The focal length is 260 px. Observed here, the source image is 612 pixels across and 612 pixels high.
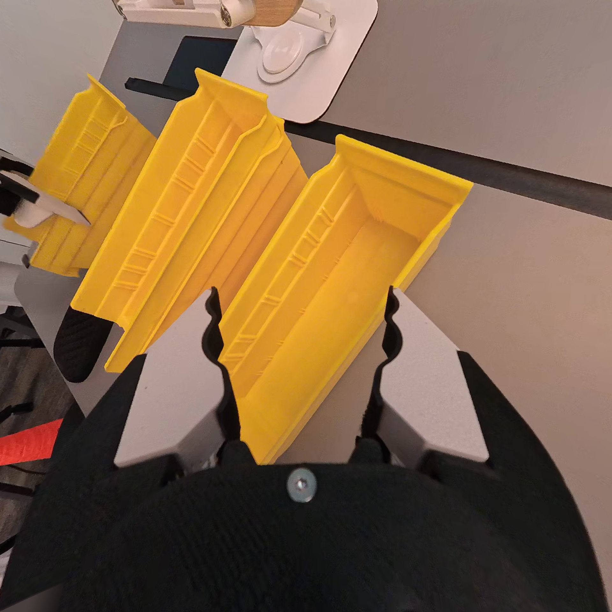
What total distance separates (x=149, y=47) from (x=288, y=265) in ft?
2.17

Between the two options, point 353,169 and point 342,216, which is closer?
point 353,169

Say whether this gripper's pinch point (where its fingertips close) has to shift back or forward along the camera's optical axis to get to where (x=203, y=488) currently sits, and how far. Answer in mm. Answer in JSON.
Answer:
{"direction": "back", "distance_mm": 104}

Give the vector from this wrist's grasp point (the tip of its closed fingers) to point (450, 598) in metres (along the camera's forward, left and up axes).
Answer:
(-0.115, -0.023, -0.056)

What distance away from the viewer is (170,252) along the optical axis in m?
0.32

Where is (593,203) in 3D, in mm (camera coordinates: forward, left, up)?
(205, -229, 82)

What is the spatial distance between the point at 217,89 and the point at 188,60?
1.181 ft

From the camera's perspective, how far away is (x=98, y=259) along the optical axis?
10.75 inches

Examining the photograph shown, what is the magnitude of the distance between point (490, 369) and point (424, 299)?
0.264 ft

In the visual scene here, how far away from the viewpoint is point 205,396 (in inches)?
2.85

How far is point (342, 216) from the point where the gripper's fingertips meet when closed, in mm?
124

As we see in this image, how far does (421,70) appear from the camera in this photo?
0.916 feet

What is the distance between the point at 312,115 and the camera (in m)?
0.33

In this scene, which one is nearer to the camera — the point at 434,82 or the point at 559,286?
the point at 559,286

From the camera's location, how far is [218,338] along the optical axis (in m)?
0.10

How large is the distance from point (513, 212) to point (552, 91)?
4.40 inches

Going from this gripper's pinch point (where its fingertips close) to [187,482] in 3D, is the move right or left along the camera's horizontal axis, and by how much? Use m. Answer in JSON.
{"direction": "left", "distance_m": 0.022}

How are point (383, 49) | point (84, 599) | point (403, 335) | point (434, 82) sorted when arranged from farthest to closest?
point (383, 49) → point (434, 82) → point (403, 335) → point (84, 599)

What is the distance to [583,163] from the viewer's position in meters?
0.21

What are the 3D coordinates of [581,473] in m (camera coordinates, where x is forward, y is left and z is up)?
(0.188, -0.202, -0.123)

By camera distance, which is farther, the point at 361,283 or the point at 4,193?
the point at 4,193

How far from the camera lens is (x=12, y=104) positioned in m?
1.84

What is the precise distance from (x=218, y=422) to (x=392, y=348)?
0.227ft

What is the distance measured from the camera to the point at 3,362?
233.3cm

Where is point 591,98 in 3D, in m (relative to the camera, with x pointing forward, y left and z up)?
(0.213, -0.237, 0.172)

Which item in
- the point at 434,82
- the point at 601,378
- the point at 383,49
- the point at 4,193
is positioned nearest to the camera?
the point at 601,378

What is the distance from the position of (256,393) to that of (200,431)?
0.26 meters
